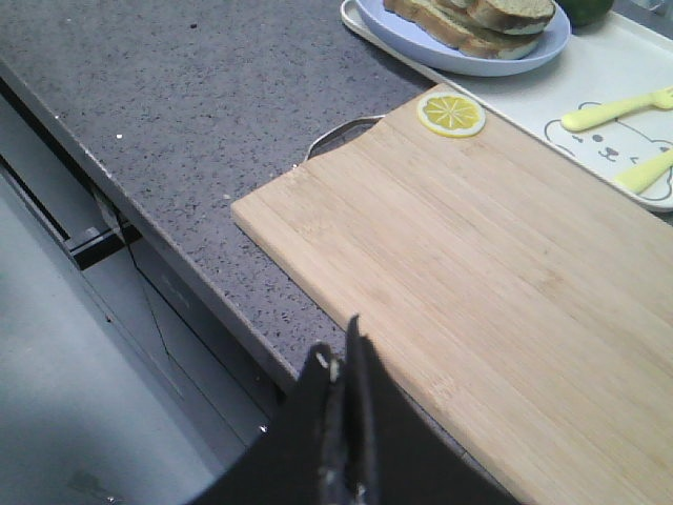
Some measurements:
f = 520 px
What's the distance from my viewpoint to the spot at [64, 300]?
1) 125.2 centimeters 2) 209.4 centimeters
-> 1
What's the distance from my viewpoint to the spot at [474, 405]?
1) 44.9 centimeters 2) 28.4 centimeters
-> 2
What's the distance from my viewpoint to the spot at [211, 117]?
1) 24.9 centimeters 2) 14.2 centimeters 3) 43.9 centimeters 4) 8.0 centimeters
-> 3
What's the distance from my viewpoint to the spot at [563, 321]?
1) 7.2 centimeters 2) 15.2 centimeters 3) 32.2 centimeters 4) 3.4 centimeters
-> 3
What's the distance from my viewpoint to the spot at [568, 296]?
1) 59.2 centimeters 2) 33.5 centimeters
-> 2
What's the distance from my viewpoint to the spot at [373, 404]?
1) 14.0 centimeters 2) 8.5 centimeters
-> 2
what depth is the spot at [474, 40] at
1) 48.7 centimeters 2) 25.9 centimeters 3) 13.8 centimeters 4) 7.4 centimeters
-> 1
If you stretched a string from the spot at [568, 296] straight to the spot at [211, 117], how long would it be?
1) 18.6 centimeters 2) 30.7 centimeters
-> 2
